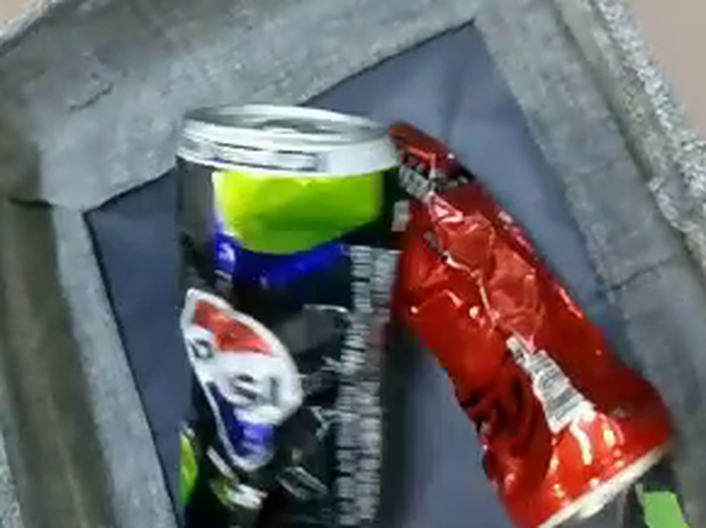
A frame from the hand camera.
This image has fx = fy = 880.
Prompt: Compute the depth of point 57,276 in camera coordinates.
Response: Roughly 31.3 centimetres.

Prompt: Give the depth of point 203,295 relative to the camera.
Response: 22.7 centimetres.

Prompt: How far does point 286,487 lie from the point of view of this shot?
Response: Maybe 23.3 centimetres.

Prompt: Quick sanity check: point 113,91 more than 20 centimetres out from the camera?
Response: yep

